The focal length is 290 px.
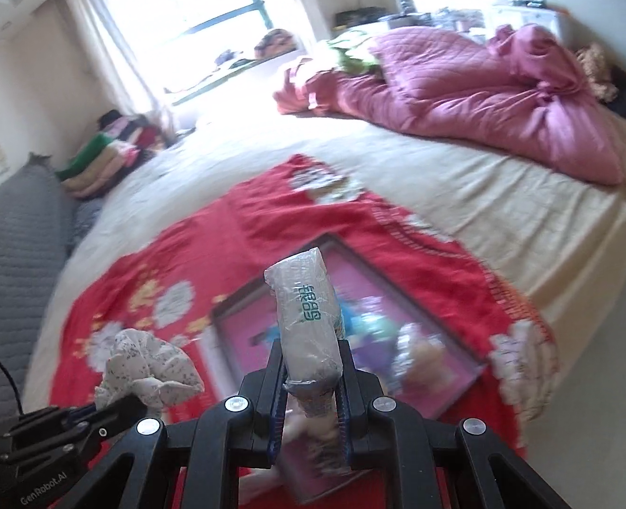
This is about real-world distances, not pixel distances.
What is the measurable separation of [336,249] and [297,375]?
0.37 meters

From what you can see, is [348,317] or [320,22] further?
[320,22]

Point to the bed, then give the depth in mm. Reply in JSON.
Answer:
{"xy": [485, 213], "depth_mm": 409}

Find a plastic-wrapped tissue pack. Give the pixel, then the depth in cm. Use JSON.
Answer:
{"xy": [305, 308], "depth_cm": 10.9}

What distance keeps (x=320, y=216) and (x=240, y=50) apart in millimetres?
3249

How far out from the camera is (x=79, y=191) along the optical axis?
1457 mm

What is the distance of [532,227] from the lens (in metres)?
0.36

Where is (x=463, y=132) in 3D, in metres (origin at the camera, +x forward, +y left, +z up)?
(0.554, -0.335, 0.279)

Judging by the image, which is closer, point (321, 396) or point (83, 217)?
point (321, 396)

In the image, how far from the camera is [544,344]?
246 mm

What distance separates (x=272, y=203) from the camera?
61.5 centimetres

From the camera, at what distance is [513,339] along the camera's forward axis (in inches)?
10.20

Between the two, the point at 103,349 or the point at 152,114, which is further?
the point at 152,114

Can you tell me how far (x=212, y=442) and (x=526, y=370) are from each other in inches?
12.58

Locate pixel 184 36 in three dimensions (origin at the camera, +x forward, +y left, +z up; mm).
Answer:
(2456, 1483, 2570)

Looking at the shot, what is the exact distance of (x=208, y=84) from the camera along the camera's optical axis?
2.40 meters

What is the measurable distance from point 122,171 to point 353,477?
2.05 m

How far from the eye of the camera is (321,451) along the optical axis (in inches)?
8.97

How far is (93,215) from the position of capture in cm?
127.0
